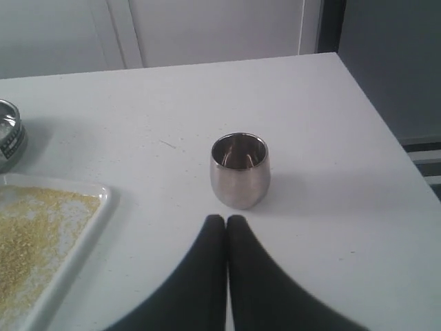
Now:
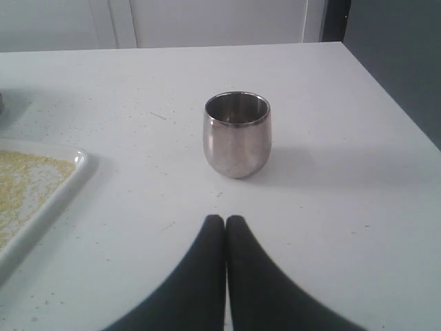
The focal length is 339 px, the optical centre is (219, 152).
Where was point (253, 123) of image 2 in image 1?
[253, 167]
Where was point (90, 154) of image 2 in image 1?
[112, 189]
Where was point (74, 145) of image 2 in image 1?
[96, 178]
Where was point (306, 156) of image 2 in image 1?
[302, 184]
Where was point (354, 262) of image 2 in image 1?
[340, 287]
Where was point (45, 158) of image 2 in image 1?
[73, 194]
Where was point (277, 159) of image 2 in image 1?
[275, 188]
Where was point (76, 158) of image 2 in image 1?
[101, 194]
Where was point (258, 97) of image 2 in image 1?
[258, 139]
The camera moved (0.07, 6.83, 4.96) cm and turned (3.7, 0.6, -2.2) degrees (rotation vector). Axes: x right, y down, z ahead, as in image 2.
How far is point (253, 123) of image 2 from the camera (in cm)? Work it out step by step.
Same point in image 1: (253, 167)
Lens distortion: small
Without the rotation = (253, 167) rotated by (-3.7, -0.6, 2.2) degrees = (249, 190)
Disparity in y = 190 − 123 = 67 px
Pixels from centre = 190 − 152 = 38 px
Depth = (focal length × move down − pixels from centre × move ahead) / disparity = (339 × 6.83 − 38 × 4.96) / 67 = (2315.37 − 188.48) / 67 = 2126.89 / 67 = 31.7 cm
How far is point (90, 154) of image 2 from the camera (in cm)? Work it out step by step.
Same point in image 1: (112, 189)
Lens distortion: small
Without the rotation = (112, 189) rotated by (-3.7, -0.6, 2.2) degrees = (105, 207)
Disparity in y = 207 − 154 = 53 px
Pixels from centre = 207 − 152 = 55 px
Depth = (focal length × move down − pixels from centre × move ahead) / disparity = (339 × 6.83 − 55 × 4.96) / 53 = (2315.37 − 272.8) / 53 = 2042.57 / 53 = 38.5 cm
